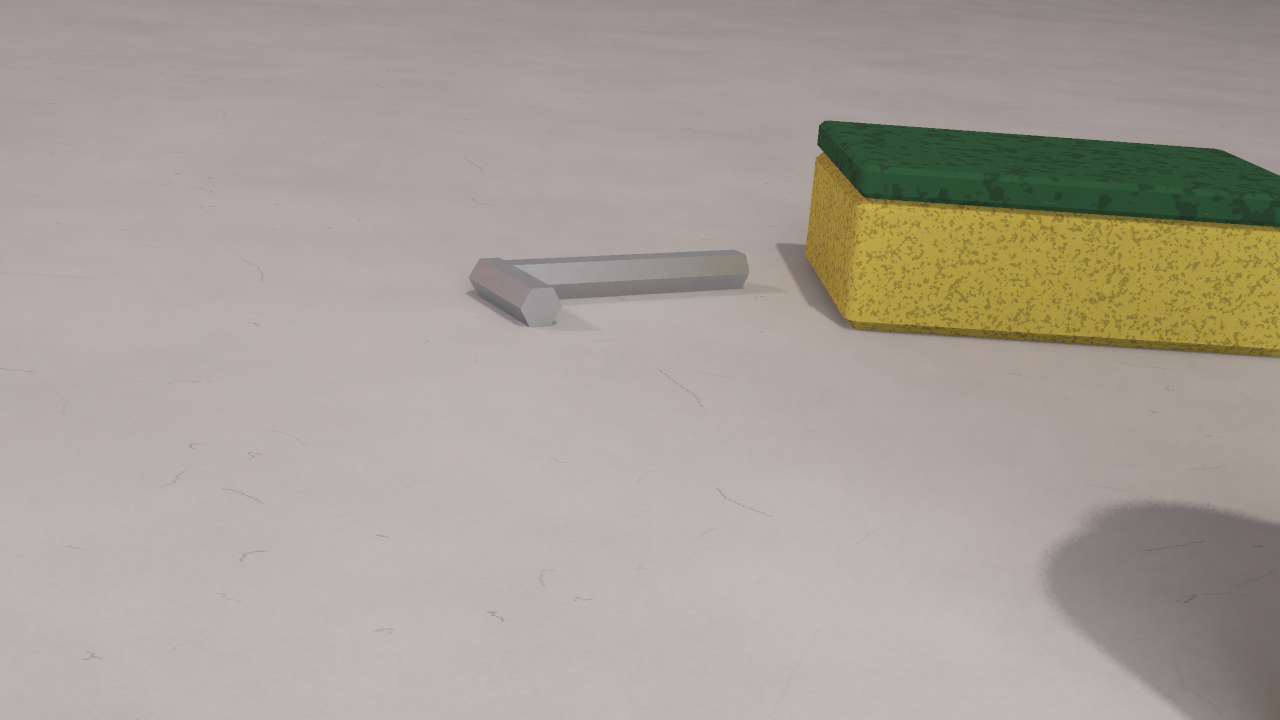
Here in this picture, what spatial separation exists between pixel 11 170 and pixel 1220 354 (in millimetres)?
271

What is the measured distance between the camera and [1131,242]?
1.026ft

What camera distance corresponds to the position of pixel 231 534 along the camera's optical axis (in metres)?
0.202

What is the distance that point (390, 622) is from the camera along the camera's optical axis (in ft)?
0.598

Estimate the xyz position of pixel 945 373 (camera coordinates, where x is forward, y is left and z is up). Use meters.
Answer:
(0.293, -0.053, -0.002)

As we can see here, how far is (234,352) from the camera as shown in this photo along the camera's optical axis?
27.2cm

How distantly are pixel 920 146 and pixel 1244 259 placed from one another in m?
0.065

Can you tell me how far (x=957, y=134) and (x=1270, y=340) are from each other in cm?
7.7

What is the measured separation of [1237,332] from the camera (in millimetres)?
318

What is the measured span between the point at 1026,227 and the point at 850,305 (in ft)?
0.115

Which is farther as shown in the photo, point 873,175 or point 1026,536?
point 873,175

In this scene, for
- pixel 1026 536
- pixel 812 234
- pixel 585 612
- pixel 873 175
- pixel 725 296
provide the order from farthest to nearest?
pixel 812 234, pixel 725 296, pixel 873 175, pixel 1026 536, pixel 585 612

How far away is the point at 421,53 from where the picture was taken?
68.5 cm

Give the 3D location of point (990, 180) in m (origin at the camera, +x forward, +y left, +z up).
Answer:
(0.308, -0.064, 0.033)

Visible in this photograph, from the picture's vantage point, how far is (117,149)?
1.418 ft

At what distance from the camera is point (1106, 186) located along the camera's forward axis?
310 millimetres

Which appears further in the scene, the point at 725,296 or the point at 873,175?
the point at 725,296
